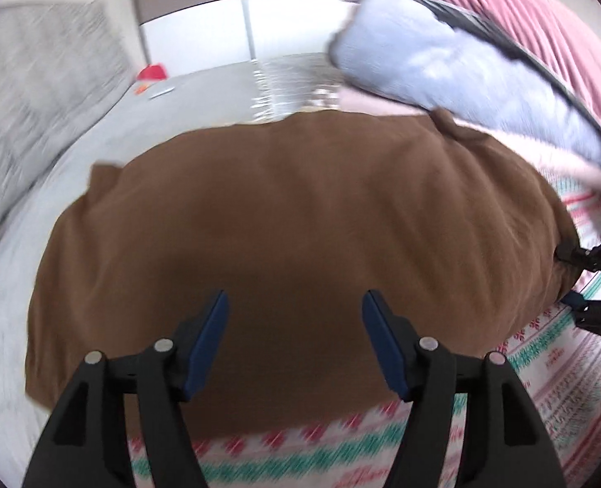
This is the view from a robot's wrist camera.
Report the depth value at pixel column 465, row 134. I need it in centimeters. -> 29.2 centimeters
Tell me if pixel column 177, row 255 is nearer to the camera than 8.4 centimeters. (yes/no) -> No
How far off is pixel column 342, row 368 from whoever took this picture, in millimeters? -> 159 millimeters
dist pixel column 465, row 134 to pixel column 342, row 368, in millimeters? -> 351 millimeters
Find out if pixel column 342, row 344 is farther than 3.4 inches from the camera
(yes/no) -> Yes
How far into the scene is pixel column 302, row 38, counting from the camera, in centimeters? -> 143.7 centimeters
